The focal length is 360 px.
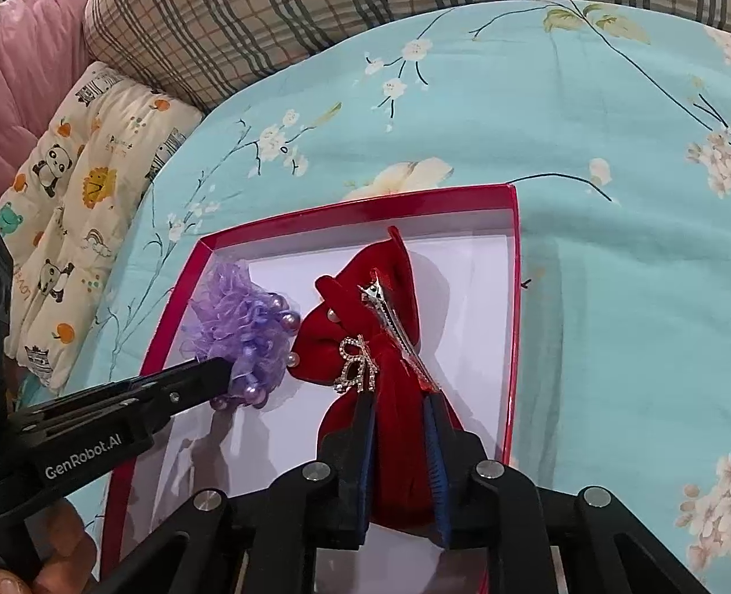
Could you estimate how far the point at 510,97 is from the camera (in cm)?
17.9

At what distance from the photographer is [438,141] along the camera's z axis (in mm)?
197

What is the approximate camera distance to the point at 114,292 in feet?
1.102

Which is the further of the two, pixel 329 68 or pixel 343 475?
pixel 329 68

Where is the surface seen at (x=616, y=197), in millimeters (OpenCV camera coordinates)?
(121, -50, 138)

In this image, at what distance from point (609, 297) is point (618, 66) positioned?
0.511 feet

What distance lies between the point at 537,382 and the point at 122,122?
55.1cm

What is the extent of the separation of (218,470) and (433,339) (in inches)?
5.21

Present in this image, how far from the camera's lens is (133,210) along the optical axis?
39.7 centimetres

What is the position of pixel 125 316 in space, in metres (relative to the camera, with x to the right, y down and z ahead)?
(-0.237, 0.016, 0.295)

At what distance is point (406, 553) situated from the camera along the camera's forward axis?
0.108m

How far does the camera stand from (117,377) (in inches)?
9.98

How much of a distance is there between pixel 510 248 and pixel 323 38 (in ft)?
1.017

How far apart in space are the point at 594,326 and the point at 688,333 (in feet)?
0.148

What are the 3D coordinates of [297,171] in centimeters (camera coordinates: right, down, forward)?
(-5.0, -9.1, 24.7)

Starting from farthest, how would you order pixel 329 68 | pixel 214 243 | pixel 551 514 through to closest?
1. pixel 329 68
2. pixel 214 243
3. pixel 551 514

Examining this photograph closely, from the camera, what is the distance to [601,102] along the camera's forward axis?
0.492ft

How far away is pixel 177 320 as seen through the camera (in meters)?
0.219

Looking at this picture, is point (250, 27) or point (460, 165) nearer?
point (460, 165)

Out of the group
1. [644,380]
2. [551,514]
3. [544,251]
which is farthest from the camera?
[544,251]

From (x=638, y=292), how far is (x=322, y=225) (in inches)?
6.47

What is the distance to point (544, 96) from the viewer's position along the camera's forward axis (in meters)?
0.168

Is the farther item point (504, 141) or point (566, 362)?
point (504, 141)
